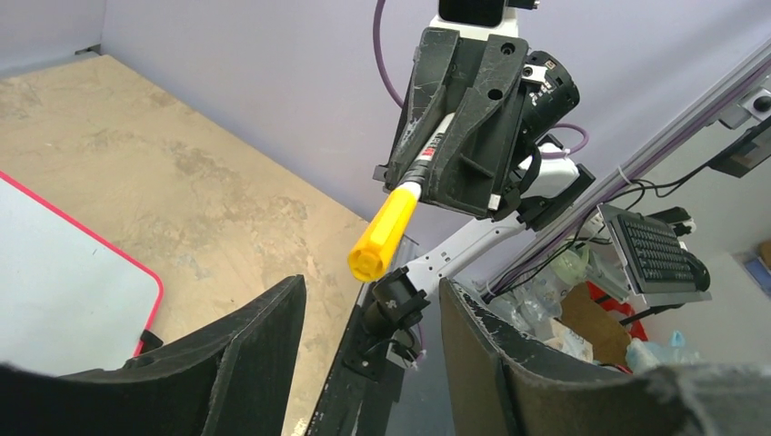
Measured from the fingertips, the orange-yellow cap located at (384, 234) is 1.5 in away.
